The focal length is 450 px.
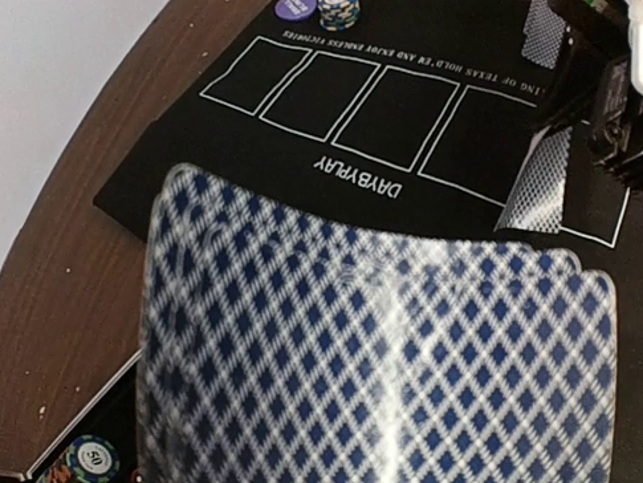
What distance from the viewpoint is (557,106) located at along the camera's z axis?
0.213 meters

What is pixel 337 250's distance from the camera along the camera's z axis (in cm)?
5.9

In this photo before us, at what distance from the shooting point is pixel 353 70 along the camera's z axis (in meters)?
0.381

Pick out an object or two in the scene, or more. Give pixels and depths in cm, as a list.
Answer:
- purple disc [293, 4]: 44.8 cm

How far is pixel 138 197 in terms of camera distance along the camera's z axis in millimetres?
377

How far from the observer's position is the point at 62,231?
0.429m

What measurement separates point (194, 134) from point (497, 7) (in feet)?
1.019

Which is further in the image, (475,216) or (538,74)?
(538,74)

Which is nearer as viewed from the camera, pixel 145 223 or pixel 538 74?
pixel 538 74

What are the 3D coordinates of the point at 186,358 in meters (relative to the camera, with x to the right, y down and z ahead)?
(-0.017, 0.014, 0.051)

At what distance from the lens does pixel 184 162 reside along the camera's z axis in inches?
14.99

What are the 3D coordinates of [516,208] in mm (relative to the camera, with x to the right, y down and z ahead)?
(127, -21, 271)

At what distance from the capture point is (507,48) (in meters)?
0.339

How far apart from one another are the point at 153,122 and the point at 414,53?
0.259 meters

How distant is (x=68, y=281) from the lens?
0.393 meters

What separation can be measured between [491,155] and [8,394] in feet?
1.634

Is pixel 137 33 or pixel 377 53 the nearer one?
pixel 377 53

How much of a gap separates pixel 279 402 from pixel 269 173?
1.027 ft
